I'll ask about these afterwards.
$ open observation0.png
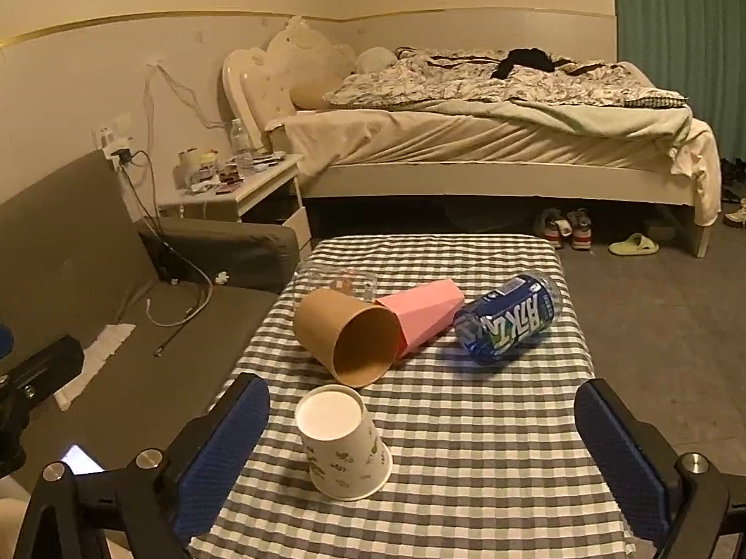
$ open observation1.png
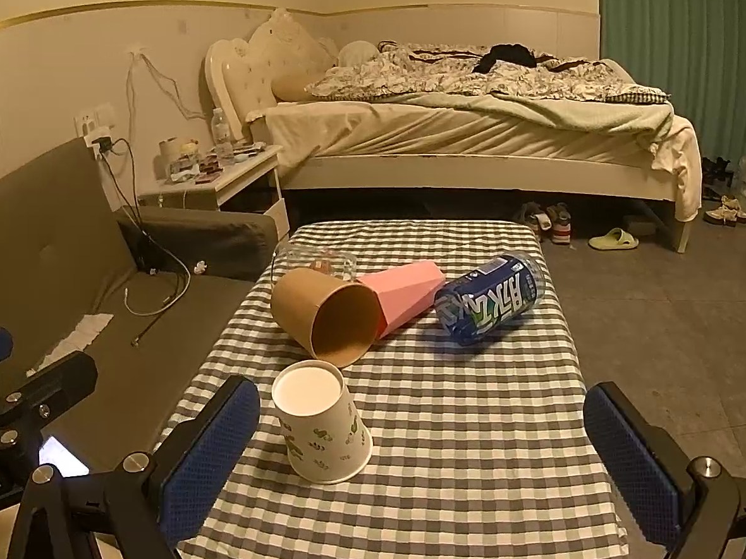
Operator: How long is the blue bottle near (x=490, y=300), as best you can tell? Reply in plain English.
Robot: About 119 millimetres.
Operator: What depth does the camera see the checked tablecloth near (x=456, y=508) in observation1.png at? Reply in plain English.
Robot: That's 243 millimetres.
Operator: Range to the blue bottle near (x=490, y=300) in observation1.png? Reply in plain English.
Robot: 371 millimetres from the camera.
